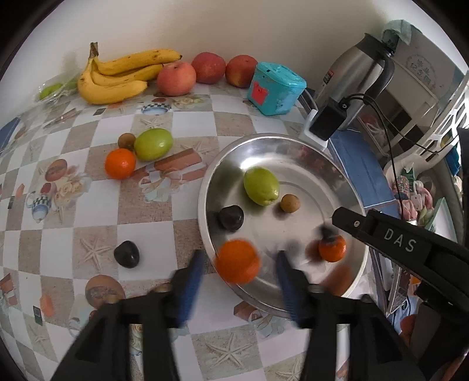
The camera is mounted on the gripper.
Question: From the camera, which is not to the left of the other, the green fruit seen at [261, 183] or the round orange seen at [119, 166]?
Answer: The green fruit.

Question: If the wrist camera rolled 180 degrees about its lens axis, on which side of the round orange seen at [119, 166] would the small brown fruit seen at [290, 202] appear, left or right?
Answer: Left.

